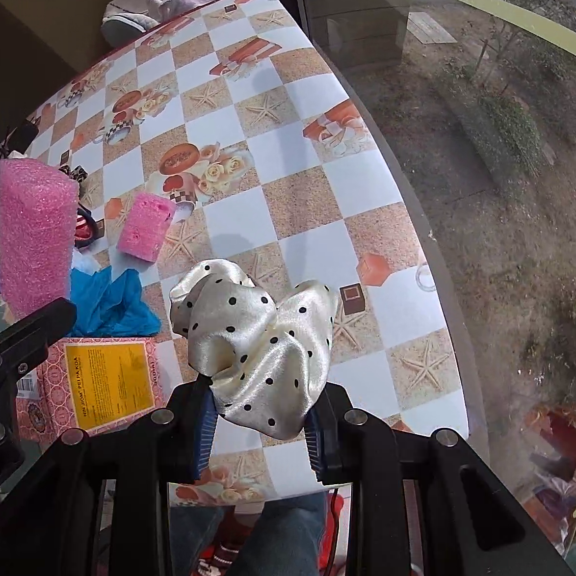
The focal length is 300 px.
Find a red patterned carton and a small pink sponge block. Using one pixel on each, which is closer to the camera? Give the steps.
Red patterned carton: at (99, 382), depth ≈ 20.7 cm
Small pink sponge block: at (146, 230), depth ≈ 30.0 cm
Compare the depths: 20.7 < 30.0
Answer: red patterned carton
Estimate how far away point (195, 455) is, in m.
0.069
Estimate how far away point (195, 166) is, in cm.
32.1
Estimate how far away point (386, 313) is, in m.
0.254
